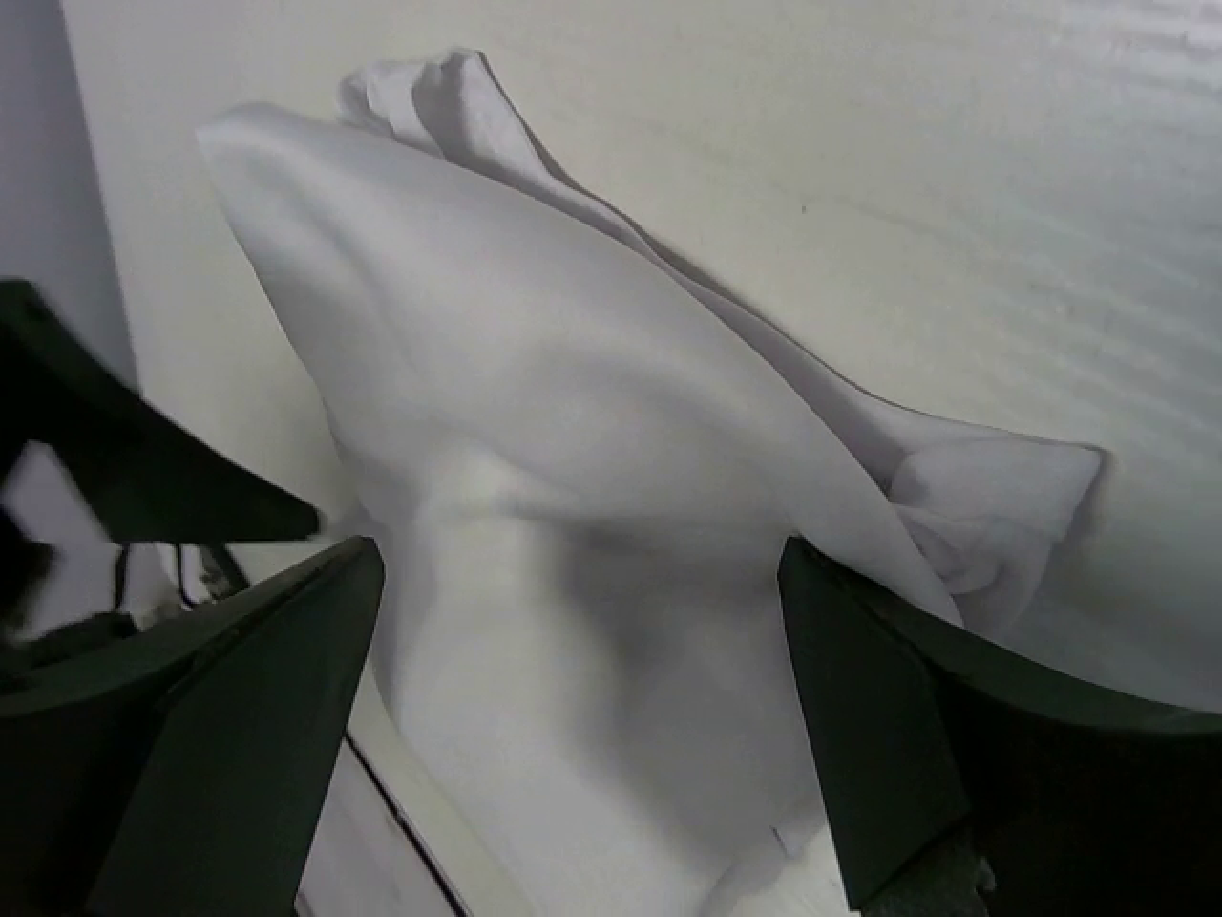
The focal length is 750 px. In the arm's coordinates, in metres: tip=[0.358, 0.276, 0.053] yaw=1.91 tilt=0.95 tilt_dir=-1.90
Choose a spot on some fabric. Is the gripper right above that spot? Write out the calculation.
Fabric: pixel (587, 447)
Where the gripper would land: (649, 526)
Error right in the picture ≈ -0.011 m
Error up in the picture ≈ 0.017 m
Picture right, in the arm's axes = (cos(yaw), sin(yaw)) = (cos(1.91), sin(1.91)) = (-0.333, 0.943)
Picture up, in the arm's axes = (-sin(yaw), cos(yaw)) = (-0.943, -0.333)
Move = error right * picture right + error up * picture up = -0.011 * (-0.333, 0.943) + 0.017 * (-0.943, -0.333) = (-0.012, -0.016) m
Target = tip + move = (0.358, 0.276) + (-0.012, -0.016) = (0.346, 0.260) m
Distance to move = sqrt((-0.012)^2 + (-0.016)^2) = 0.02000 m
Lined up (within 0.02 m)? 0.02000 >= 0.02, so no
